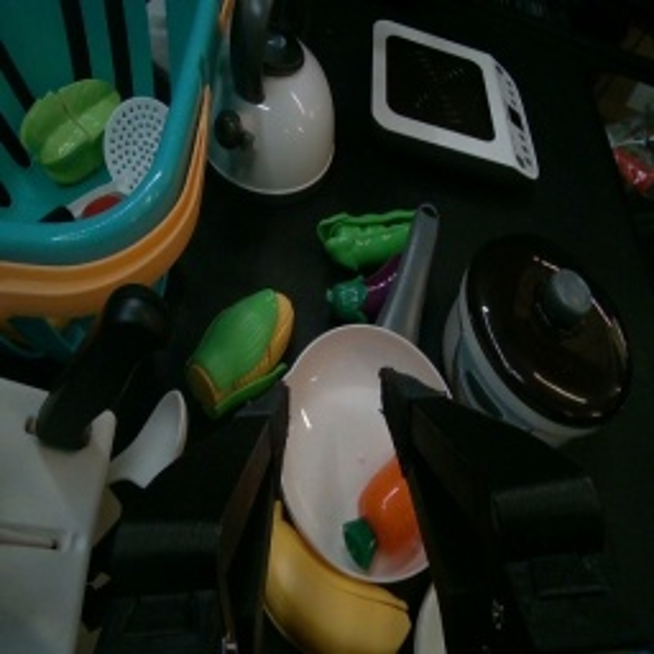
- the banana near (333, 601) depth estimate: 18.9 centimeters
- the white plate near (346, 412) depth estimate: 24.9 centimeters
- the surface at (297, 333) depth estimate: 27.8 centimeters
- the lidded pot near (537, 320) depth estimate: 23.1 centimeters
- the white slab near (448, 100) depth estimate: 39.4 centimeters
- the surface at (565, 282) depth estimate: 22.8 centimeters
